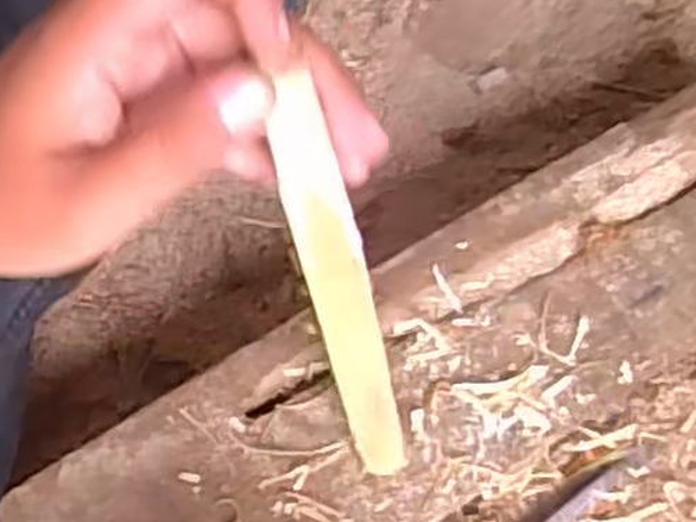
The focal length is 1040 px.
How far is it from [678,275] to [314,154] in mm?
287

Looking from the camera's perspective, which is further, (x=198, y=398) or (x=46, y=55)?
(x=198, y=398)

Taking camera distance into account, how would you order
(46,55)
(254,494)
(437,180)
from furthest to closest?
(437,180)
(254,494)
(46,55)

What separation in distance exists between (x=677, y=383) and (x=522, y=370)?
0.160 metres

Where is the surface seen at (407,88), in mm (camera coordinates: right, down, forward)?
(41, -120, 733)

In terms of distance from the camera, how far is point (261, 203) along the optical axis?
70.1 centimetres

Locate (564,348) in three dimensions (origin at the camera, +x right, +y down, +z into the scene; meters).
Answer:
(0.105, 0.043, 0.516)

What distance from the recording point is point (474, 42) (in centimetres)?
74.3

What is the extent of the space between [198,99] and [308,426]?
9.51 inches

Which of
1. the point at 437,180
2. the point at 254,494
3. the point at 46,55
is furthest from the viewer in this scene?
the point at 437,180

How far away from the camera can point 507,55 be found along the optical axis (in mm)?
735

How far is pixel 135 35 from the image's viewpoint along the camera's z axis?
284 mm

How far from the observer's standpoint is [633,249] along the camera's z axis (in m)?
0.540

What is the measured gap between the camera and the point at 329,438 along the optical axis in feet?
1.609

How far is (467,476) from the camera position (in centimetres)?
49.2

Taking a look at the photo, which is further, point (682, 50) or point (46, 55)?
point (682, 50)

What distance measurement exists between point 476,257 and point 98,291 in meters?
0.274

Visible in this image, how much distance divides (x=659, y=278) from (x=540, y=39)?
26.4 cm

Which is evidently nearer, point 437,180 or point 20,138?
point 20,138

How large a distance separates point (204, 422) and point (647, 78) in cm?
41.2

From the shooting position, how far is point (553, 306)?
52.4 centimetres

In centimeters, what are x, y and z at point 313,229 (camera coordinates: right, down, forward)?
(-1.2, -1.0, 33.8)

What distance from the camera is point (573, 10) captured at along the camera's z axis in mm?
759
